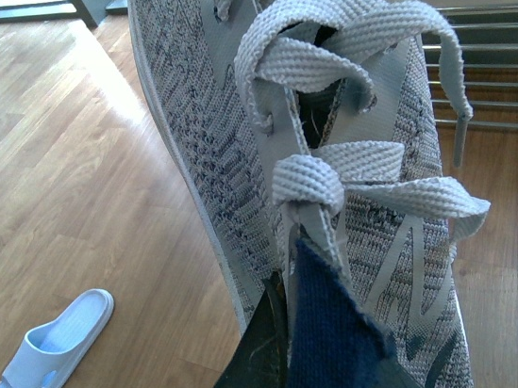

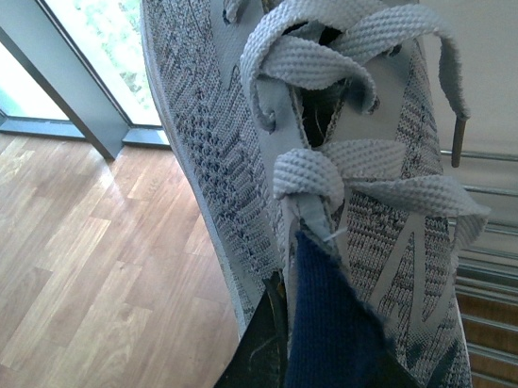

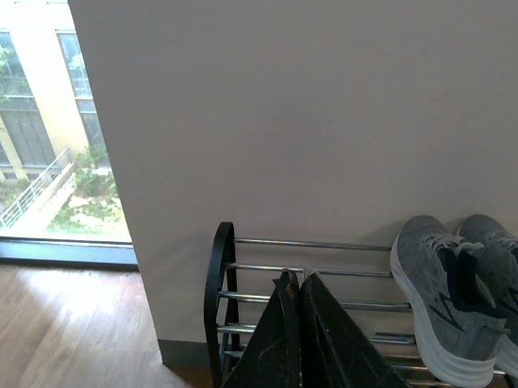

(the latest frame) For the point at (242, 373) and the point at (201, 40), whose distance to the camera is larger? The point at (201, 40)
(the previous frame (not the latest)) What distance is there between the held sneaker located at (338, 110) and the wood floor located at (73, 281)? 119.1 cm
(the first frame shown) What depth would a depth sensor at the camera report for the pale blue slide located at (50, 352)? 62.9 cm
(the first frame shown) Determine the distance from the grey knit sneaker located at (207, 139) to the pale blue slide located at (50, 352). 68.0 cm
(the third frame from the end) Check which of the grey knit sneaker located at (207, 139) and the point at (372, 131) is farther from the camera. The grey knit sneaker located at (207, 139)
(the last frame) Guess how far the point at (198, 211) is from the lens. 62.5 cm
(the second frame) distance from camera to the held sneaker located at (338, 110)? 8.3 cm
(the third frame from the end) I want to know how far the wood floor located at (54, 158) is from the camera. 103.8 cm
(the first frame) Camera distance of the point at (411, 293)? 9.7 cm
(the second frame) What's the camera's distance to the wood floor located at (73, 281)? 109.7 cm
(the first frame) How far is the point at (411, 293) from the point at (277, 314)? 4.2 cm
